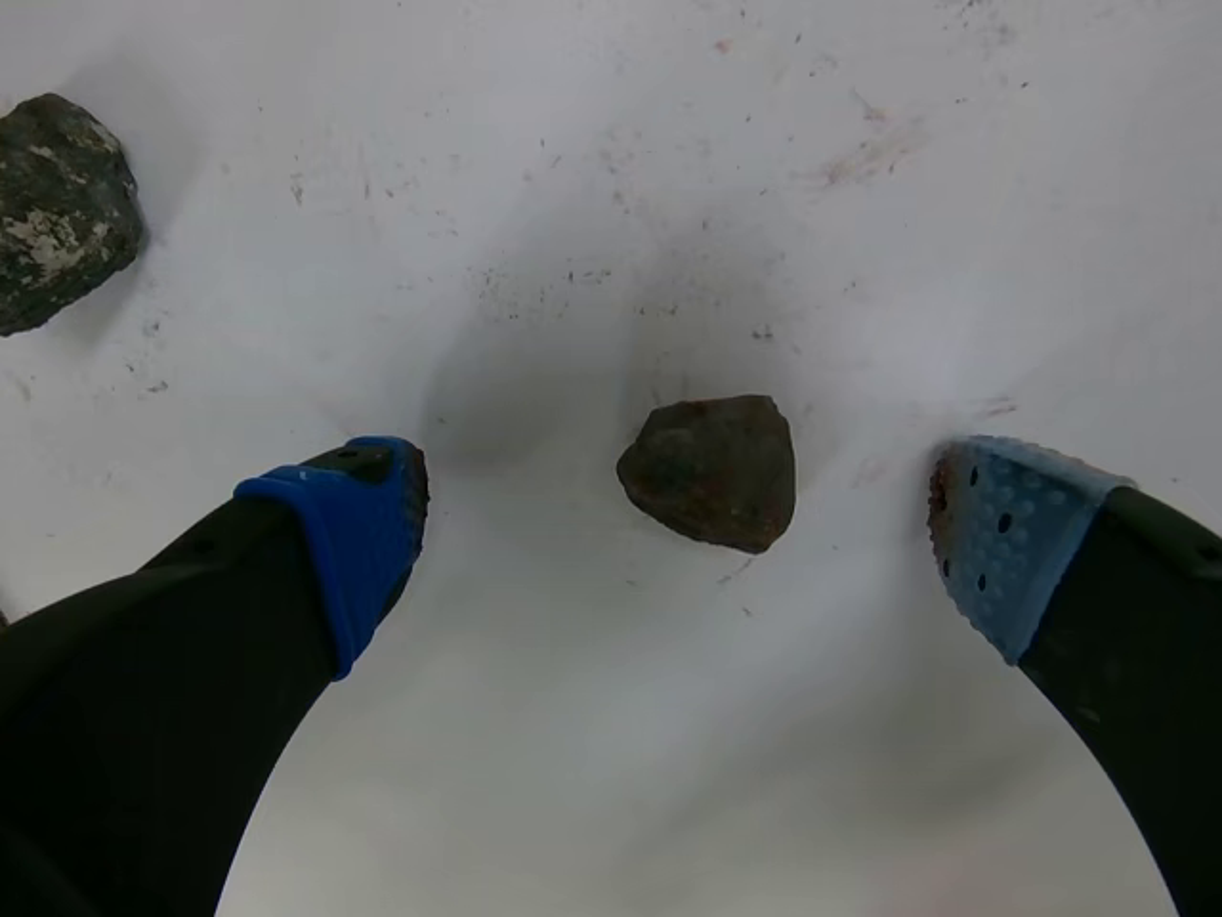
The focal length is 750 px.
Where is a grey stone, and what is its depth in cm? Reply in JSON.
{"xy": [58, 213], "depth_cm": 9.2}
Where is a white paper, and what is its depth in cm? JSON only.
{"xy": [802, 172], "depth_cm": 9.8}
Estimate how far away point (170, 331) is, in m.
0.115
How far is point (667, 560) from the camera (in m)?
0.127
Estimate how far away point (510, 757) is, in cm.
15.2
